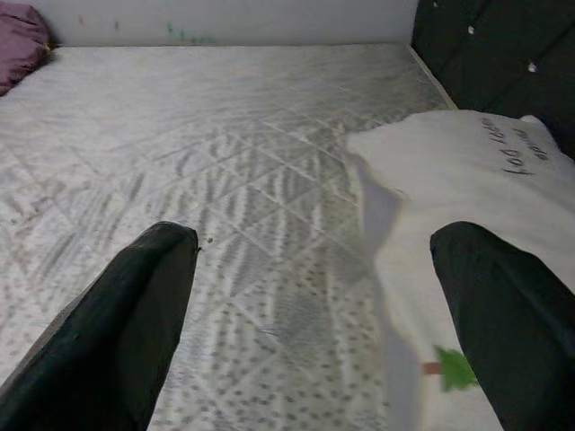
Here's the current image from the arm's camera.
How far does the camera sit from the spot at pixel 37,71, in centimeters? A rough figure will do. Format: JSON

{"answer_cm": 108}

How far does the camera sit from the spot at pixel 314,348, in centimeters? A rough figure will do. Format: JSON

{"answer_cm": 44}

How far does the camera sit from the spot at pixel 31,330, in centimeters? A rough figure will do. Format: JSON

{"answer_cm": 46}

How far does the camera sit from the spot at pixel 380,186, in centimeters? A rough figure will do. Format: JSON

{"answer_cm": 49}

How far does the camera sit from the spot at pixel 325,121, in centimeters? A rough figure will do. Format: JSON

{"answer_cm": 84}

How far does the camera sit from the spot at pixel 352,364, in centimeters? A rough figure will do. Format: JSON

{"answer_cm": 42}

